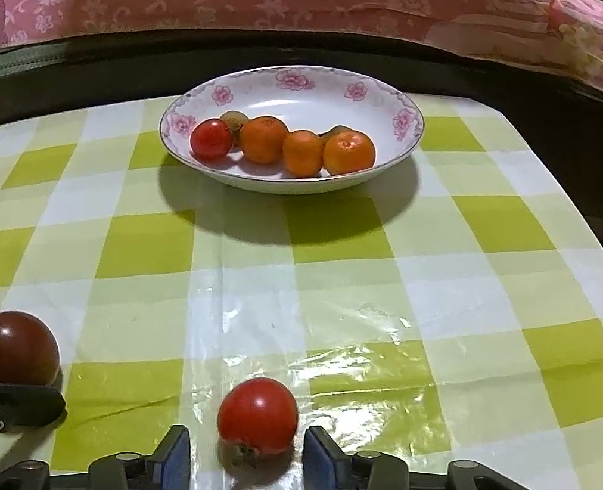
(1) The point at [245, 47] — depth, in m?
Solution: about 0.369 m
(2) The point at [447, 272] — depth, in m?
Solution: about 0.231 m
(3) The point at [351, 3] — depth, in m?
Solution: about 0.356 m
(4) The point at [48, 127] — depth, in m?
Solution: about 0.361 m
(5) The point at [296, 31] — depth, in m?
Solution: about 0.370 m
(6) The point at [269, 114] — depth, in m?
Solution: about 0.351 m
